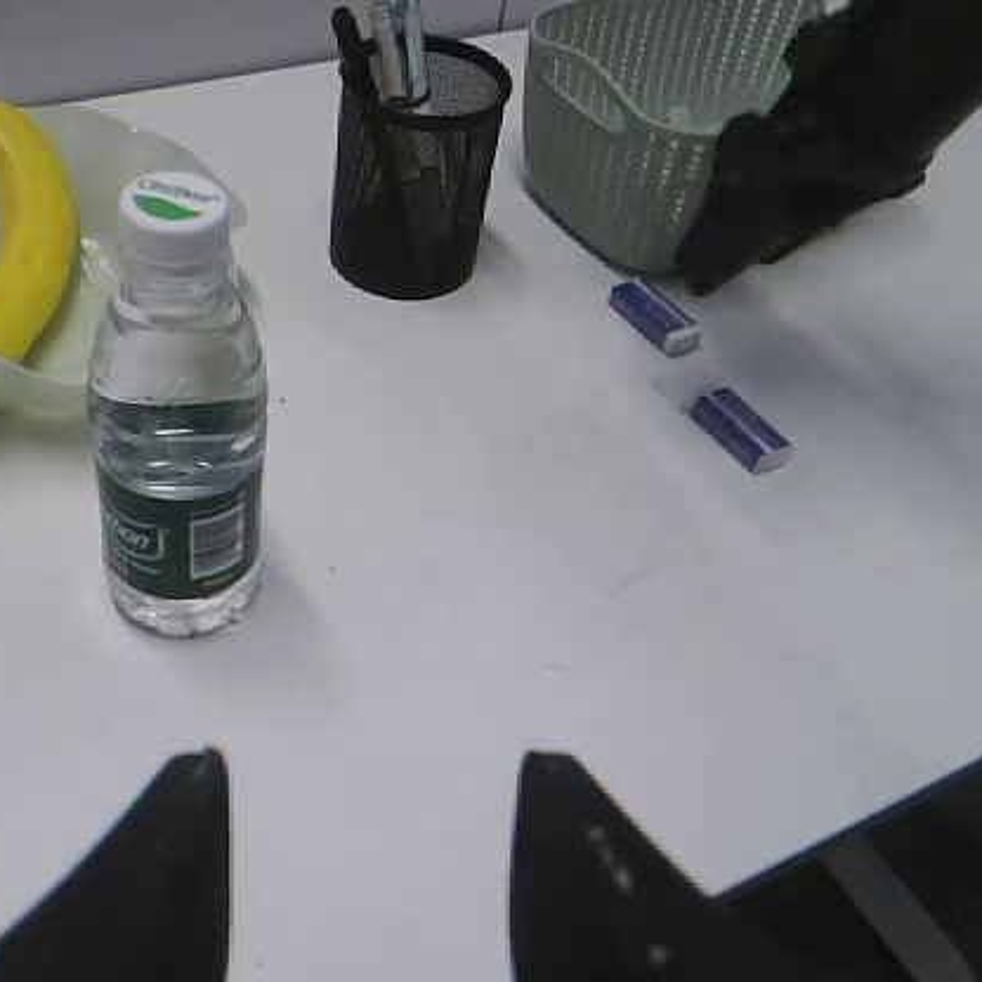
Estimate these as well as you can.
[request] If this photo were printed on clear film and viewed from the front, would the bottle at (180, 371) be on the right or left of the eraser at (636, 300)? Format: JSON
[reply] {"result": "left"}
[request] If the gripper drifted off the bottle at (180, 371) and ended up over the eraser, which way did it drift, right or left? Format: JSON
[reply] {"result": "right"}
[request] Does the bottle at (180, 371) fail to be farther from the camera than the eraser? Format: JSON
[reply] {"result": "yes"}
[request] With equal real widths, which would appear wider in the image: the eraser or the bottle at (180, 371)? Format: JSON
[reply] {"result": "the bottle"}
